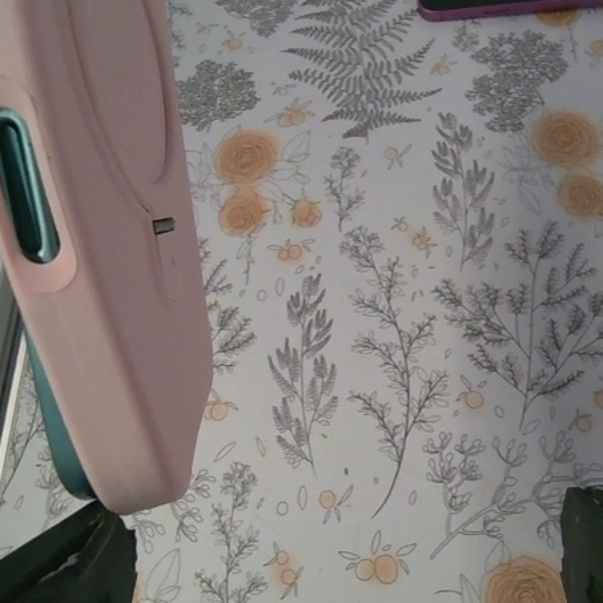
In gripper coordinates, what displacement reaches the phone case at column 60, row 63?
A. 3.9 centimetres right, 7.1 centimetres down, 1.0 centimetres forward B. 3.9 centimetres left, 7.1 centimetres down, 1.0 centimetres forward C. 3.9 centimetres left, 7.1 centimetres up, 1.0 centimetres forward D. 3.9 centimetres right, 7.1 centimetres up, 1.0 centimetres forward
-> C.
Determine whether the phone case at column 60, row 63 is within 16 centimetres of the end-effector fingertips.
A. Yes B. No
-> A.
